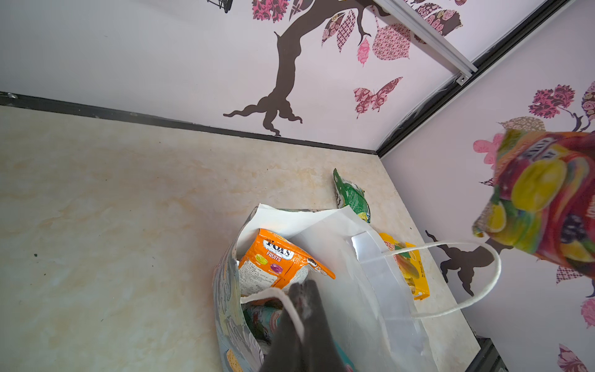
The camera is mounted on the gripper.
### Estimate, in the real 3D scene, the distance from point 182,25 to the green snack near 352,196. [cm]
55.3cm

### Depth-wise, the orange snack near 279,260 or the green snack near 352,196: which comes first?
the orange snack

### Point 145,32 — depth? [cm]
37.6cm

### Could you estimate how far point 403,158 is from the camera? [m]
0.916m

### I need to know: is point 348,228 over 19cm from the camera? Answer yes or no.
yes

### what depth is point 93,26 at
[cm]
34.5cm

